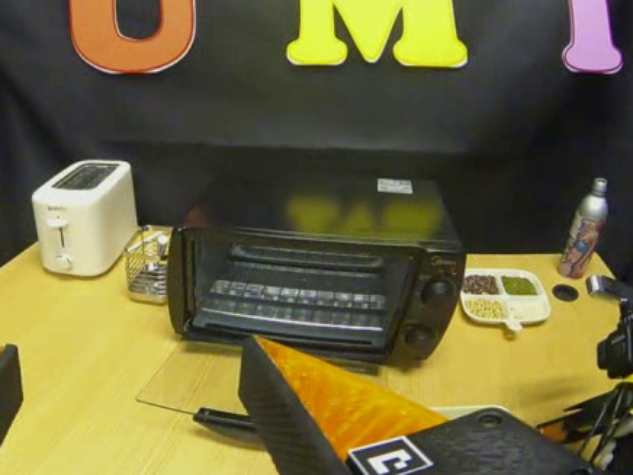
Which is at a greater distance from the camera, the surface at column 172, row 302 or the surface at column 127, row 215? The surface at column 127, row 215, I'd say.
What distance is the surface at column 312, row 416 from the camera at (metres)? Maybe 0.114 m.
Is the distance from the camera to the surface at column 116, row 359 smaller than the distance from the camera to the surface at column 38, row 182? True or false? true
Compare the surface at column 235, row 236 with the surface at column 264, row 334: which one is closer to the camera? The surface at column 235, row 236, it seems.
